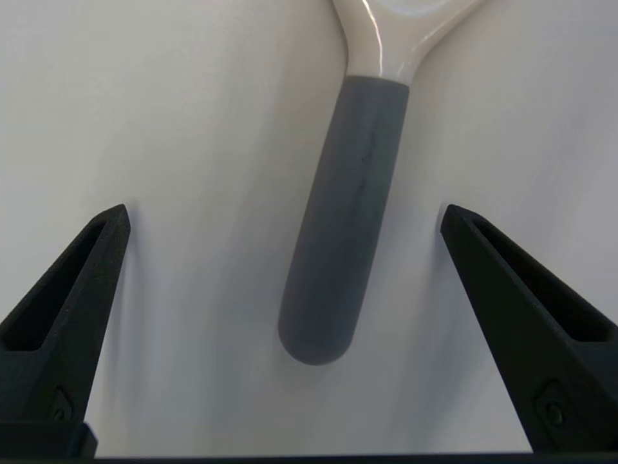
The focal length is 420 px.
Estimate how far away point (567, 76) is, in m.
0.116
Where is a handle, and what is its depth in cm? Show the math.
Location: (329, 271)
Endpoints: (306, 363), (377, 78)
Apparent size = √((377 - 306)² + (363 - 78)²) = 294 px
Physical size ≈ 8.2 cm
Distance from the camera = focal length · physical size / apparent size = 420 · 8.2 / 294 = 11.7 cm
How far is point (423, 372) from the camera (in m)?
0.149
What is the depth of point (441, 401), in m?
0.154
